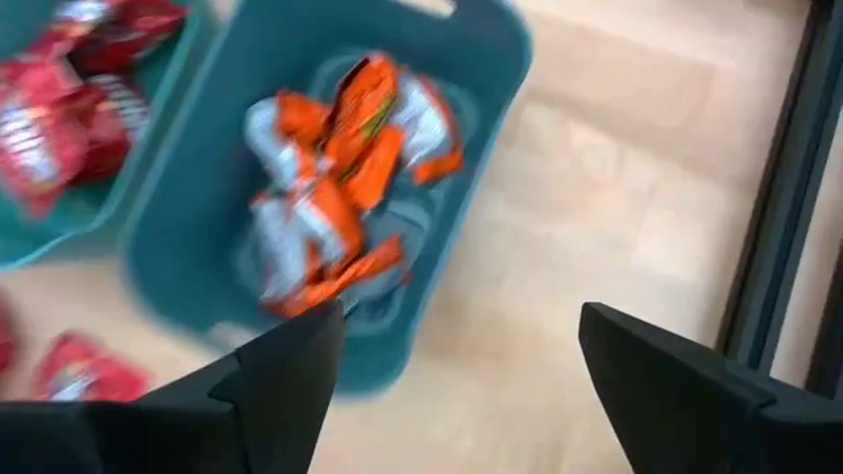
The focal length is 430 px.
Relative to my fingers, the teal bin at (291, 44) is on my left.
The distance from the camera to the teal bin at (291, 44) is 24 centimeters.
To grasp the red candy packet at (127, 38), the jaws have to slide left.
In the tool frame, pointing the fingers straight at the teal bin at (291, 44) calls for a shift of 9 centimeters left and 7 centimeters up.
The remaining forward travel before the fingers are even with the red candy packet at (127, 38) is 19 centimeters.
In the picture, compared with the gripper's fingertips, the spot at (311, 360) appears lower.
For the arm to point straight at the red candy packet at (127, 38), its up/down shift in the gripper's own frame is 8 centimeters up.
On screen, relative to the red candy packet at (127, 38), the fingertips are lower.
